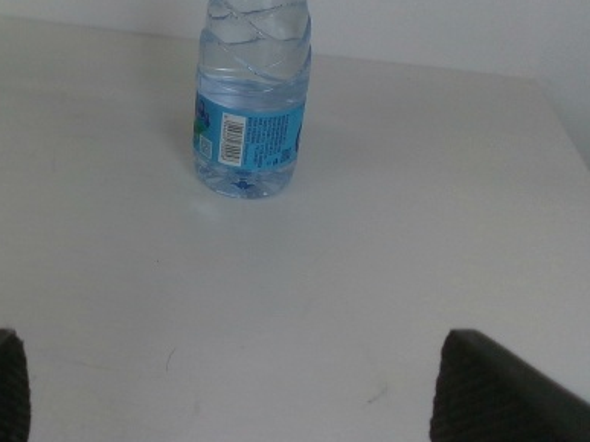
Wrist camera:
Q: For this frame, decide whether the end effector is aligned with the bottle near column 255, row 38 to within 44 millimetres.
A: yes
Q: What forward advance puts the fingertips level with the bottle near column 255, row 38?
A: 0.276 metres
